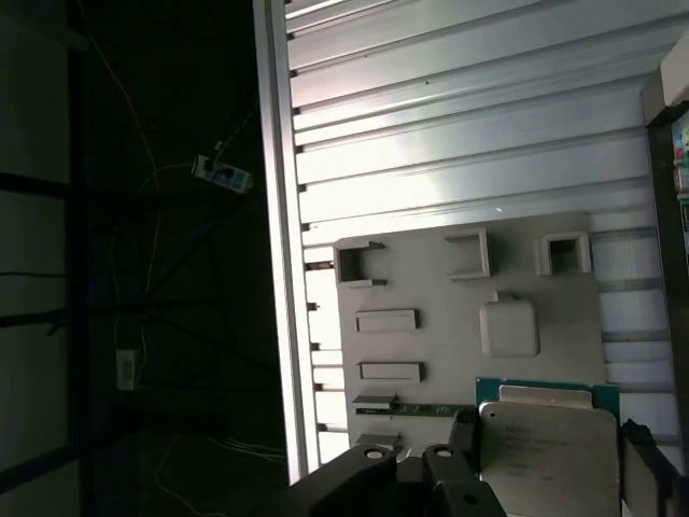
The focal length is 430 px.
Which sits closer to the camera, the spot at (296,32) or the spot at (665,49), in this frame? Reply in plain English.
Of the spot at (296,32) and the spot at (665,49), nearest the camera position is the spot at (665,49).
What's the distance to the spot at (238,462) from the camera position in metres? Reply in plain English.
In camera coordinates, the spot at (238,462) has a depth of 1.272 metres.
Which is more close to camera, the spot at (406,359) or the spot at (84,157)? Reply in plain English.
Comparing the spot at (406,359) and the spot at (84,157), the smaller distance from the camera belongs to the spot at (406,359).
Give me the depth of the spot at (211,413). In metres, please. Reply in plain English.
The spot at (211,413) lies at roughly 1.308 metres from the camera.
What's the depth of the spot at (524,129) in this frame in metres? Reply in plain English.
The spot at (524,129) appears at a camera distance of 0.347 metres.
Distance of the spot at (665,49) relative to the spot at (238,462) in metres? Reply in plain English.
The spot at (238,462) and the spot at (665,49) sit about 1.335 metres from each other.
